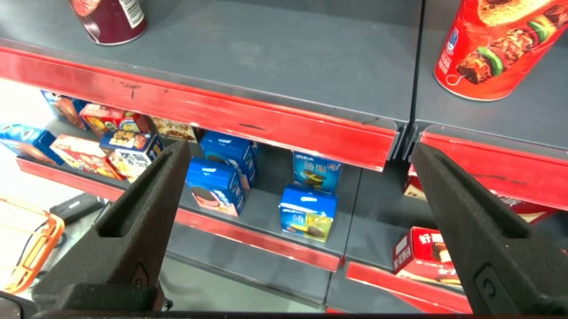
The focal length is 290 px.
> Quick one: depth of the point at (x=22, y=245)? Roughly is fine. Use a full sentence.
In this image, the depth of the point at (x=22, y=245) is roughly 112 centimetres.
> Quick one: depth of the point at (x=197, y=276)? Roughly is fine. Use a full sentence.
In this image, the depth of the point at (x=197, y=276) is roughly 110 centimetres.
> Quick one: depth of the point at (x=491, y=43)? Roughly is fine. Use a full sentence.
In this image, the depth of the point at (x=491, y=43) is roughly 21 centimetres.
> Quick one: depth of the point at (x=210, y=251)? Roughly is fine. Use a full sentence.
In this image, the depth of the point at (x=210, y=251) is roughly 107 centimetres.
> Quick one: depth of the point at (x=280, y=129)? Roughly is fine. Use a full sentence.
In this image, the depth of the point at (x=280, y=129) is roughly 27 centimetres.
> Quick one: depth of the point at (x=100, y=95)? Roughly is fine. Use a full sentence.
In this image, the depth of the point at (x=100, y=95) is roughly 32 centimetres.
